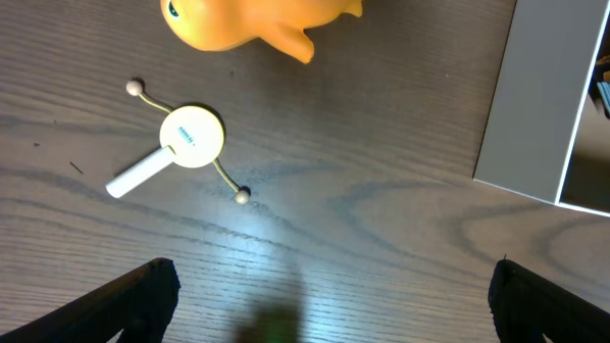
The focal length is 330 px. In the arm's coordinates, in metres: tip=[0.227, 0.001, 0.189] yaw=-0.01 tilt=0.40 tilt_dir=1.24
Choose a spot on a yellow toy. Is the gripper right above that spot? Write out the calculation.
Yellow toy: at (225, 10)
Spot straight below the gripper: (297, 179)
Gap right in the picture ~ -0.049 m
Gap up in the picture ~ 0.120 m
Picture right, in the arm's axes = (cos(yaw), sin(yaw)) = (cos(-0.01), sin(-0.01)) = (1.000, -0.010)
Picture up, in the arm's axes = (-sin(yaw), cos(yaw)) = (0.010, 1.000)
Move = gap right * picture right + gap up * picture up = -0.049 * (1.000, -0.010) + 0.120 * (0.010, 1.000) = (-0.048, 0.120) m
Target = tip + move = (0.227, 0.001) + (-0.048, 0.120) = (0.179, 0.121) m
Distance to move = sqrt((-0.048)**2 + 0.120**2) = 0.129 m
Lined up (within 0.02 m)? 0.129 >= 0.02, so no
